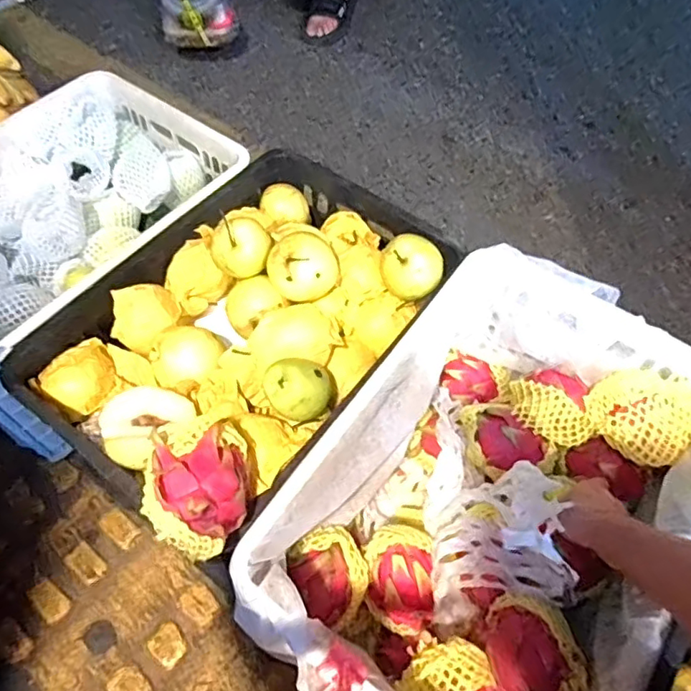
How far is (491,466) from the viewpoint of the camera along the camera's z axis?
2.369 ft

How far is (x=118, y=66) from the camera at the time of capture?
160.1cm

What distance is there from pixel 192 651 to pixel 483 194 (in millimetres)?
1138

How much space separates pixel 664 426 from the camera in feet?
2.150

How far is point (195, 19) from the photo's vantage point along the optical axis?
146.1 cm

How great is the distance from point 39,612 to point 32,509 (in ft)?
0.478

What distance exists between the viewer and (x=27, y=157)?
34.18 inches

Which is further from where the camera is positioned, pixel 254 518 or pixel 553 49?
pixel 553 49

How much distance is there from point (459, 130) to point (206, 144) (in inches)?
34.24

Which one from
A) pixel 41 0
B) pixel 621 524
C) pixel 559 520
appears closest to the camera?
pixel 621 524

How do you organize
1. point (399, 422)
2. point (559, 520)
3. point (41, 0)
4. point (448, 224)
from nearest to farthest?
point (559, 520) < point (399, 422) < point (448, 224) < point (41, 0)

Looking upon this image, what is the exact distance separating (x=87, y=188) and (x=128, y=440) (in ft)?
1.693

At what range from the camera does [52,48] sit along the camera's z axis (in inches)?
65.70

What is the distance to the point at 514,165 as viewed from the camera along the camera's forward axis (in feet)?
4.789

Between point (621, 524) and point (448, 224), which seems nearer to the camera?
point (621, 524)

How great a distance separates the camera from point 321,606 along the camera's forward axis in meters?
0.629

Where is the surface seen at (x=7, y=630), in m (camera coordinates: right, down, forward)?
(-0.452, 0.381, 0.749)

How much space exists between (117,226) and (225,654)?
623 mm

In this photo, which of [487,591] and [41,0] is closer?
[487,591]

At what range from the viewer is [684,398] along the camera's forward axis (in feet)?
2.150

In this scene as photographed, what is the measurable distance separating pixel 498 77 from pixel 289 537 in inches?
62.12

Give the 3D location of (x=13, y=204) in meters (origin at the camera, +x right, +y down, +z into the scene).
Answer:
(-0.470, -0.199, 0.786)

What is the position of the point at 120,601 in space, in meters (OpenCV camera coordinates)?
(-0.307, 0.349, 0.768)
